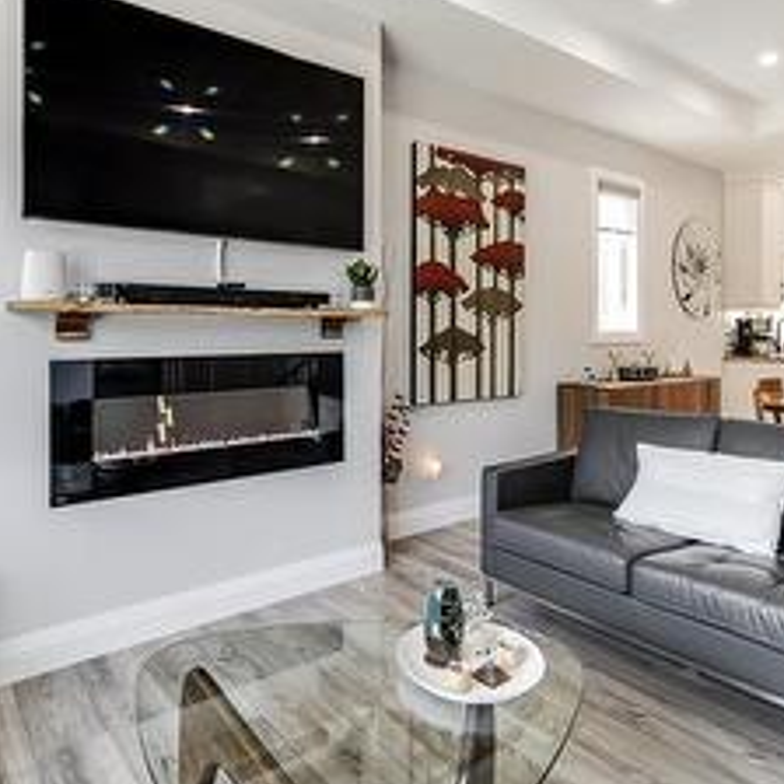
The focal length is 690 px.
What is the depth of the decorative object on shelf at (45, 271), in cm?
244.2
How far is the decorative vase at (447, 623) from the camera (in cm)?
181.4
